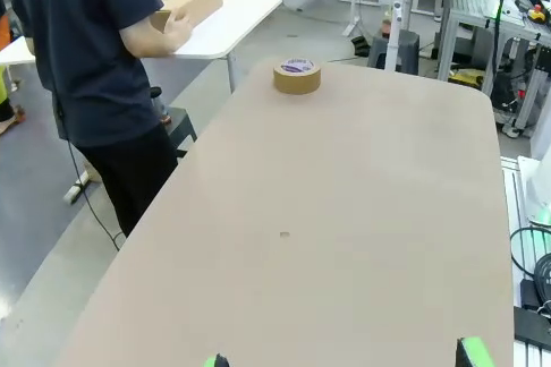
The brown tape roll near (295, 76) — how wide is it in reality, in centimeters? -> 10.5cm
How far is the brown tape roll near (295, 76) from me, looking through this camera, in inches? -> 33.7in
